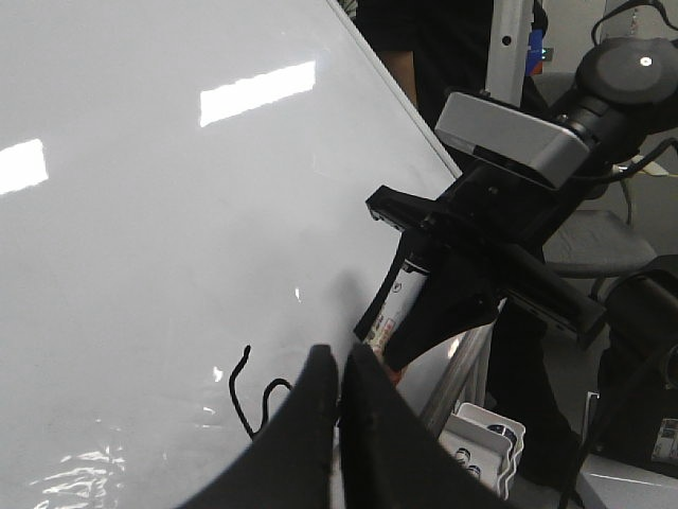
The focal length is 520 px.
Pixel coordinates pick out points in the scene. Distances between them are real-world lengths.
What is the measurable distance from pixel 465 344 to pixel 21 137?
1.203ft

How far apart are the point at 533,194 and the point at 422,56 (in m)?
0.712

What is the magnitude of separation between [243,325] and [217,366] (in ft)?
0.105

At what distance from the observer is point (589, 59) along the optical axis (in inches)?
12.81

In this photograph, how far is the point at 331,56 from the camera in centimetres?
55.6

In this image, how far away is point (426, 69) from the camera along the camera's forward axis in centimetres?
93.7

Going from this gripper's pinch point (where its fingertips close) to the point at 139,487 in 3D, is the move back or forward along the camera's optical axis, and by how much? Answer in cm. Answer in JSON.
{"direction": "forward", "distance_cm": 11.1}

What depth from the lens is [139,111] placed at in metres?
0.323

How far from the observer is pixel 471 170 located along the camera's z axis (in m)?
0.319

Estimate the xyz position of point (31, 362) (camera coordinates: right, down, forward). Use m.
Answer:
(-0.130, 0.054, 0.222)

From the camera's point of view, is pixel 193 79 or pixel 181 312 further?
pixel 193 79

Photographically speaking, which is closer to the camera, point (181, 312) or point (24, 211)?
point (24, 211)

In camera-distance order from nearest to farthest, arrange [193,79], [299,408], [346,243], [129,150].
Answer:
1. [299,408]
2. [129,150]
3. [193,79]
4. [346,243]

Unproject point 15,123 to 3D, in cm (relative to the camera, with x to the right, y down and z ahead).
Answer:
(-16.1, -5.5, 26.2)

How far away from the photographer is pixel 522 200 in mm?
291

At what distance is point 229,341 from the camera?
0.979 ft

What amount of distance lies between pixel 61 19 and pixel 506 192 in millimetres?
278

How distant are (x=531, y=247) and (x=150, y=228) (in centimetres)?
21.3

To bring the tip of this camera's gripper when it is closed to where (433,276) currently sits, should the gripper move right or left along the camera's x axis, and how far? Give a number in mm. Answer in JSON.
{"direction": "right", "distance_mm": 54}

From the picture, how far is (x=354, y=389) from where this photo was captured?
9.1 cm

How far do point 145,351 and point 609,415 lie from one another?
390mm

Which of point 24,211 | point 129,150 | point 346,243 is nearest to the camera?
point 24,211

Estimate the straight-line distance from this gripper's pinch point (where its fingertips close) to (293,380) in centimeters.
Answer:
21.3

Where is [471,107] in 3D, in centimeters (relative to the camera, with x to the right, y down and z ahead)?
(6.8, -6.5, 27.0)

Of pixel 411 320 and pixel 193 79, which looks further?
pixel 193 79

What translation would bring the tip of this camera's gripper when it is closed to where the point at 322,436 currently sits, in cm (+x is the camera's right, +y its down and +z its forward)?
(-0.2, -0.4, -4.0)

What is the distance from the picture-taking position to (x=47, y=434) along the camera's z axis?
21.4 centimetres
